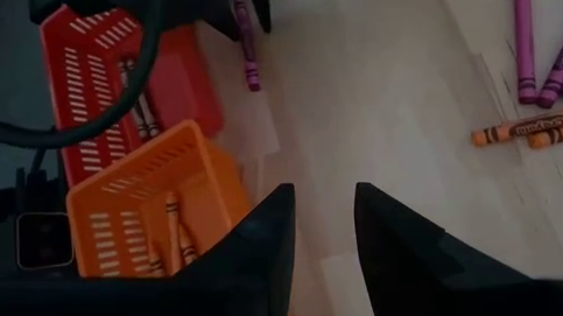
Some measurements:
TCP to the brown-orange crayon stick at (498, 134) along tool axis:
10.7 centimetres
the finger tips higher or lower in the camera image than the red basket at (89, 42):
lower
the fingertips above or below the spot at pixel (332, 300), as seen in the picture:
above
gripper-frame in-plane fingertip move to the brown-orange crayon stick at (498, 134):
right by 10.9 centimetres; down by 2.2 centimetres
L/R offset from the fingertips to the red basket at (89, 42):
left by 18.5 centimetres
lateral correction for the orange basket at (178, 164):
left
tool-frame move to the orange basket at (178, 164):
left by 8.7 centimetres; down by 5.9 centimetres; forward by 14.3 centimetres
